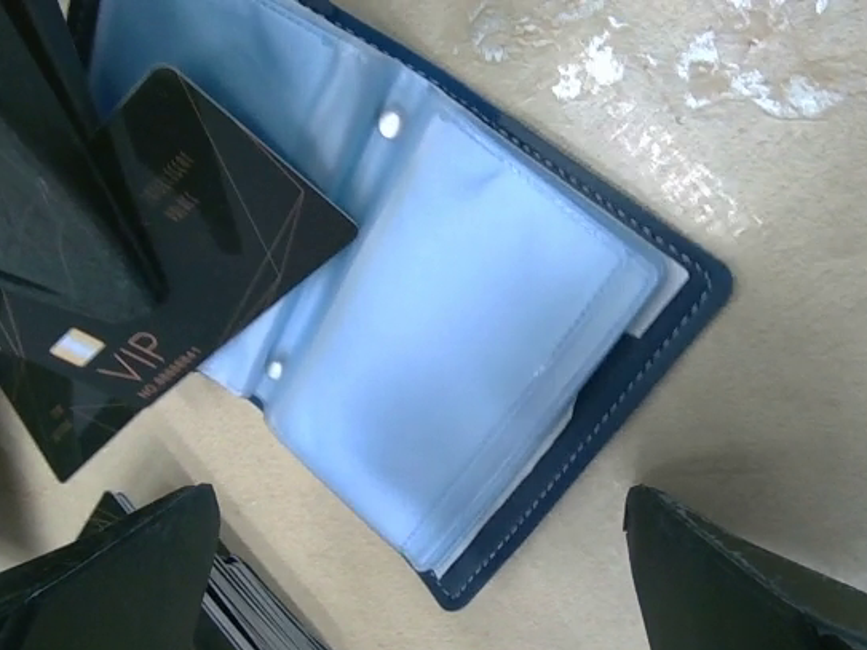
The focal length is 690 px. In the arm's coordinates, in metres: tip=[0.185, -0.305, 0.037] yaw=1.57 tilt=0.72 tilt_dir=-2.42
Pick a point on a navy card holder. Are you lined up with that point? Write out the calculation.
Navy card holder: pixel (446, 371)
Spot straight below the gripper: (453, 475)
Gap right in the picture ≈ -0.002 m
Gap up in the picture ≈ 0.025 m
Picture right, in the arm's axes = (cos(yaw), sin(yaw)) = (cos(1.57), sin(1.57)) = (0.001, 1.000)
Picture up, in the arm's axes = (-sin(yaw), cos(yaw)) = (-1.000, 0.001)
Move = gap right * picture right + gap up * picture up = -0.002 * (0.001, 1.000) + 0.025 * (-1.000, 0.001) = (-0.025, -0.002) m
New position = tip + move = (0.185, -0.305) + (-0.025, -0.002) = (0.160, -0.307) m
Length of the move = sqrt((-0.025)^2 + (-0.002)^2) = 0.025 m
Lined up (within 0.02 m)? 0.025 >= 0.02, so no
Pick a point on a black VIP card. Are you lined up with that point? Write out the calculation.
Black VIP card: pixel (243, 230)
Spot straight below the gripper: (453, 475)
Gap right in the picture ≈ -0.045 m
Gap up in the picture ≈ 0.055 m
Picture right, in the arm's axes = (cos(yaw), sin(yaw)) = (cos(1.57), sin(1.57)) = (0.001, 1.000)
Picture up, in the arm's axes = (-sin(yaw), cos(yaw)) = (-1.000, 0.001)
Move = gap right * picture right + gap up * picture up = -0.045 * (0.001, 1.000) + 0.055 * (-1.000, 0.001) = (-0.055, -0.045) m
New position = tip + move = (0.185, -0.305) + (-0.055, -0.045) = (0.130, -0.350) m
Length of the move = sqrt((-0.055)^2 + (-0.045)^2) = 0.071 m
Lined up (within 0.02 m)? 0.071 >= 0.02, so no
